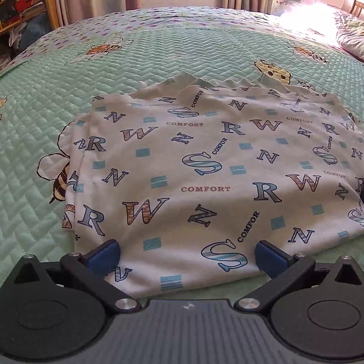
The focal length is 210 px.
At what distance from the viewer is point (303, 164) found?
0.594 feet

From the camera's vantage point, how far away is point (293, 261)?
89mm

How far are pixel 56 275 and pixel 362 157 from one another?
1.026 ft

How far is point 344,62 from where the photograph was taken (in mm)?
477

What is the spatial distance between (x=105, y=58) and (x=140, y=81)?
181mm

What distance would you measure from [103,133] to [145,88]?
3.85 inches

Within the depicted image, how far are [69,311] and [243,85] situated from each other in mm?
316

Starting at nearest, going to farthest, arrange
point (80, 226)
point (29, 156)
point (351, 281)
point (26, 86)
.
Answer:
1. point (351, 281)
2. point (80, 226)
3. point (29, 156)
4. point (26, 86)

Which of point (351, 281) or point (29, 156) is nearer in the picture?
point (351, 281)

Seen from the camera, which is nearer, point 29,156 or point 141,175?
point 141,175

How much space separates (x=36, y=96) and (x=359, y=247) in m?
0.510

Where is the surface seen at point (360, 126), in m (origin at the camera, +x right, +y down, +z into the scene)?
(0.276, -0.093, 0.231)

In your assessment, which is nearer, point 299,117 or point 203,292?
point 203,292

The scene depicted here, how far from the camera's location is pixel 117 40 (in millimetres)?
473

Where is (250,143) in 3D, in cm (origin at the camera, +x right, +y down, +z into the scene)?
(6.7, -3.8, 19.7)

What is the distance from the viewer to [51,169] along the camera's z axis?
187 millimetres

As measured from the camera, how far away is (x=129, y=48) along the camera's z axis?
0.403 m

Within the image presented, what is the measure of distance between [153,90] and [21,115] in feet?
0.764

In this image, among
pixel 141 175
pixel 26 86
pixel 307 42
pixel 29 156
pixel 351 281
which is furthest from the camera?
pixel 307 42

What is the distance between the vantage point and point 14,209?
0.161 m

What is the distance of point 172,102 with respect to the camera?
0.243m

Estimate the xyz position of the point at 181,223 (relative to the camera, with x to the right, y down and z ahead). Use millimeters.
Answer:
(-1, 30, 150)

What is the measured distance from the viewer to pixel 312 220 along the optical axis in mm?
148
